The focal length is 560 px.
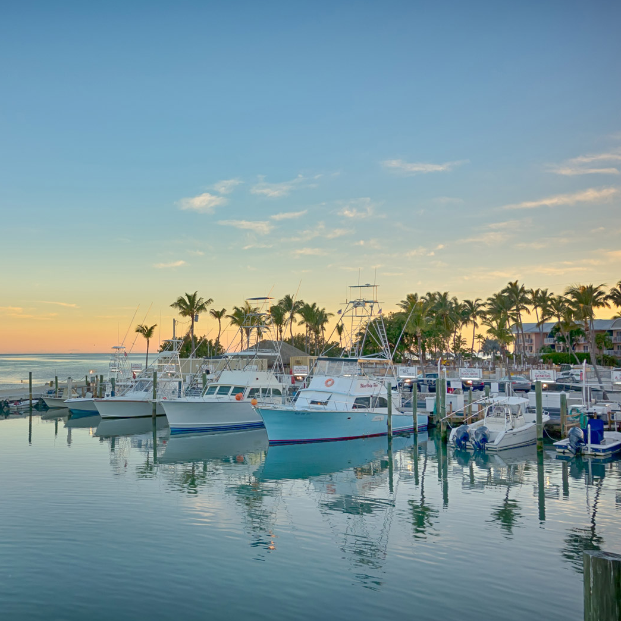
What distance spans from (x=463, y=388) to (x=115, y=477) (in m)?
31.2

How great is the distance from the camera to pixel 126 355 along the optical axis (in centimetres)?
5048

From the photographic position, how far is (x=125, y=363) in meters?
49.3

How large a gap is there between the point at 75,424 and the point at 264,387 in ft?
47.2

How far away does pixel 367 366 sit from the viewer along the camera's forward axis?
45.9 m

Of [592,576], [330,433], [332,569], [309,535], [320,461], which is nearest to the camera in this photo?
[592,576]

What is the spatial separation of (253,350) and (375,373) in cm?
1050

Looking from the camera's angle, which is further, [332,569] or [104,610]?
[332,569]

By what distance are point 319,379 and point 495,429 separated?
1013 cm

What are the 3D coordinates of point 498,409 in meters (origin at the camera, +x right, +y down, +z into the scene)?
(10.47, 5.53, 31.39)

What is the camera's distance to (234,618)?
10109mm

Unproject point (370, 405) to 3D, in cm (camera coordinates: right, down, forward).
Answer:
(357, 567, 3336)

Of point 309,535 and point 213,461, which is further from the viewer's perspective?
point 213,461

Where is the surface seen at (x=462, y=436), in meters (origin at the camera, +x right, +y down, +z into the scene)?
(7.94, 6.62, 29.48)

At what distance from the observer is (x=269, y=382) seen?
38538 millimetres

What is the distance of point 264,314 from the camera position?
37680 mm

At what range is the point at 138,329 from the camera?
72.3 meters

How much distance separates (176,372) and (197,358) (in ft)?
42.9

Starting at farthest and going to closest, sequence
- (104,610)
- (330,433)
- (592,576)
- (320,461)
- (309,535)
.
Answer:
1. (330,433)
2. (320,461)
3. (309,535)
4. (104,610)
5. (592,576)

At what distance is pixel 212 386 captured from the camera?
38.2m

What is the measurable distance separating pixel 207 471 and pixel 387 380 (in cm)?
1479

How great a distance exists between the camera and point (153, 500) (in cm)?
1870

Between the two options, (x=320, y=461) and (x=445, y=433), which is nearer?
(x=320, y=461)
